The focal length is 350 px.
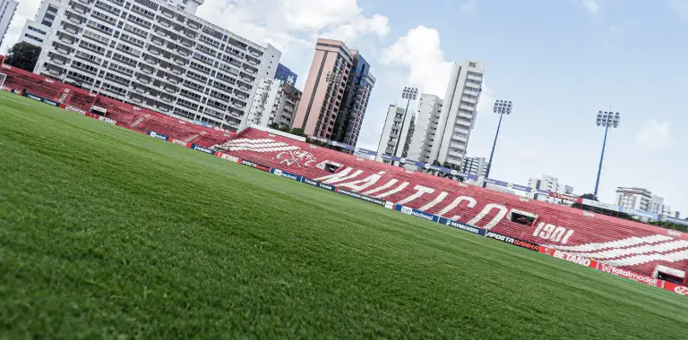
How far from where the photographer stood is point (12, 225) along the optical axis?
2006mm

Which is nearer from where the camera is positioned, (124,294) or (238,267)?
(124,294)

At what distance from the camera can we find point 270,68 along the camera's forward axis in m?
79.9

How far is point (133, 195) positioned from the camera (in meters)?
4.07

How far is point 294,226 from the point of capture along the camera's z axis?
201 inches

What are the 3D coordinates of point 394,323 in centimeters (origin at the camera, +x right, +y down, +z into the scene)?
(34, 104, 234)

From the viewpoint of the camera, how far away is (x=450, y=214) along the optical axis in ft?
86.1

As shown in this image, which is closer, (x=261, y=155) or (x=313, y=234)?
(x=313, y=234)

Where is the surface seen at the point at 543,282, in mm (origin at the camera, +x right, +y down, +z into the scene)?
(4186, 2361, 7246)

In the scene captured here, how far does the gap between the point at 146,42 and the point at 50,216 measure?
244 feet

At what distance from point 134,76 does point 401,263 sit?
72.4 metres

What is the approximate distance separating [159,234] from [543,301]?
4.92 m

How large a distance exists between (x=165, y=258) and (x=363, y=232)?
499 cm

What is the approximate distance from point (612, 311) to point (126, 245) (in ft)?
22.4

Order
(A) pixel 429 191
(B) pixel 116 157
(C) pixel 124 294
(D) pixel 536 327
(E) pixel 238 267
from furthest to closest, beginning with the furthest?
(A) pixel 429 191 > (B) pixel 116 157 > (D) pixel 536 327 > (E) pixel 238 267 > (C) pixel 124 294

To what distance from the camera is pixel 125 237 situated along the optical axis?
2426mm

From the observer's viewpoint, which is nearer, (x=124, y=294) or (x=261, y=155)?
(x=124, y=294)

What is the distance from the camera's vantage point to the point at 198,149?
108 ft

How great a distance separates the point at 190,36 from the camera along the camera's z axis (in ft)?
219

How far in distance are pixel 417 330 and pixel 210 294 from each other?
136cm

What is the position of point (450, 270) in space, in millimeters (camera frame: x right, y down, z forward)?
(1602, 1521, 5207)

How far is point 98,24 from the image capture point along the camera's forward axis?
62031mm

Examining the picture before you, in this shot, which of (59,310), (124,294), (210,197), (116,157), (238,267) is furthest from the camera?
(116,157)
